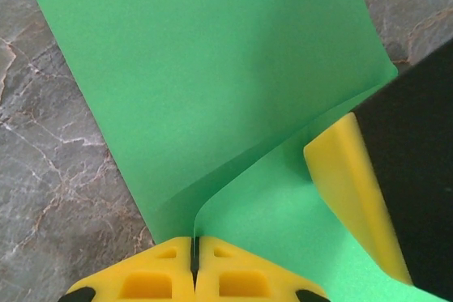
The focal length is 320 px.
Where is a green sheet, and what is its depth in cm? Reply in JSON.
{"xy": [213, 53], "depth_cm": 9.9}
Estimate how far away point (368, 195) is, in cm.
6.2
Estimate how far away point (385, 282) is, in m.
0.099
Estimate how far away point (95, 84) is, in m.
0.096
